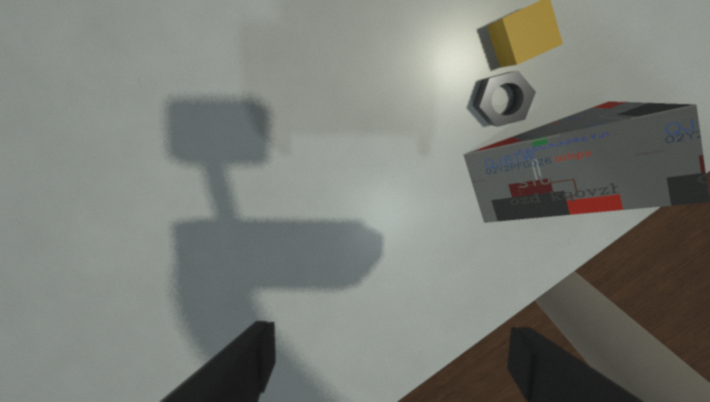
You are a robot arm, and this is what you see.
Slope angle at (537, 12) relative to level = 0°
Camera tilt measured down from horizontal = 74°
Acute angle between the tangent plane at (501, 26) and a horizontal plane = 89°
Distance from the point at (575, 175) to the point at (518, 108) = 2 in
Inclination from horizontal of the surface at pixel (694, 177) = 34°
